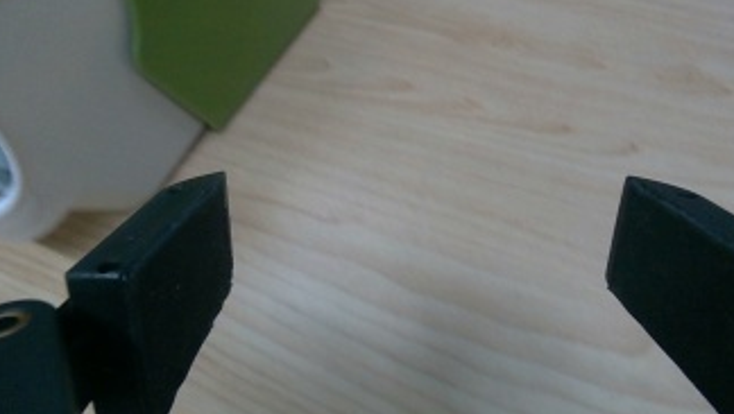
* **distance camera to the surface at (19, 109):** 14.5 centimeters
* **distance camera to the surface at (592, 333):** 18.8 centimeters
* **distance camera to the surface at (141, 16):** 17.2 centimeters
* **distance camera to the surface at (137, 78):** 18.5 centimeters
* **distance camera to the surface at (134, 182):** 20.7 centimeters
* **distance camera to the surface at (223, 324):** 19.1 centimeters
